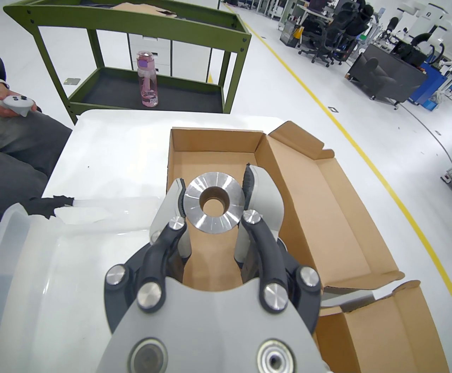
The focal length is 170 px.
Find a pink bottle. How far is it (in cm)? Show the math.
Position in the image: (148, 79)
Endpoints: (138, 80), (156, 77)
Size in the image = √((156 - 138)² + (80 - 77)²) = 18 px
True size ≈ 7.6 cm
Distance from the camera = focal length · true size / size in the image = 170 · 7.6 / 18 = 71.8 cm
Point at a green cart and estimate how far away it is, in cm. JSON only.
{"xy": [150, 24], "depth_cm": 45.1}
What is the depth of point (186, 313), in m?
0.053
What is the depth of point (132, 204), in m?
0.230
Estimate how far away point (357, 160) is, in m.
1.543
